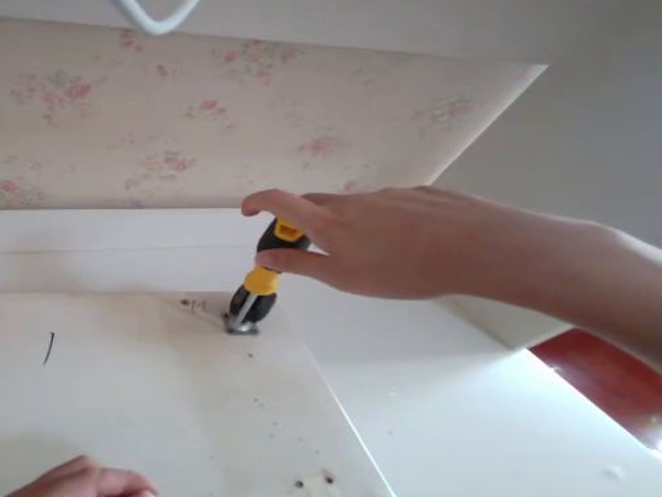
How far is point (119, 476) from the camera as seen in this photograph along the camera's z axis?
229 mm

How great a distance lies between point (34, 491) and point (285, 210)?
0.260 meters

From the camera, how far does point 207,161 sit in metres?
0.580

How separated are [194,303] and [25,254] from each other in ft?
0.861

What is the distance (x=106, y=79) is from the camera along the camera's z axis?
1.276ft

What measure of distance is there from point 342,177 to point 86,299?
523 millimetres

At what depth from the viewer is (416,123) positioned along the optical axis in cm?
73.1

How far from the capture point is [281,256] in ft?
0.930

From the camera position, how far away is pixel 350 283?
25.4cm

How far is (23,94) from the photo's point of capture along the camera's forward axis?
13.67 inches

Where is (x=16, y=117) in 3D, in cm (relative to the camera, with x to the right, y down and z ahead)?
(-33.0, -19.8, 36.4)

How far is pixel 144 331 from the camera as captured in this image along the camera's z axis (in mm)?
391

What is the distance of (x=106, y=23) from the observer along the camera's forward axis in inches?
13.29

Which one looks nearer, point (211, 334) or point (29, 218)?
point (211, 334)

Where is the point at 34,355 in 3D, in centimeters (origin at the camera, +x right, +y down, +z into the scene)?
(-24.6, 13.5, 31.0)

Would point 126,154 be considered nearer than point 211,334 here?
No

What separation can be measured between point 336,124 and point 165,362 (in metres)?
0.492

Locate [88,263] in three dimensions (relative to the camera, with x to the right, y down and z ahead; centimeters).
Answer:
(-32.0, 3.6, 51.9)

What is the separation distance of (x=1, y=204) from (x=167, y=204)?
256 millimetres

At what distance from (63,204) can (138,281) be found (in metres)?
0.191
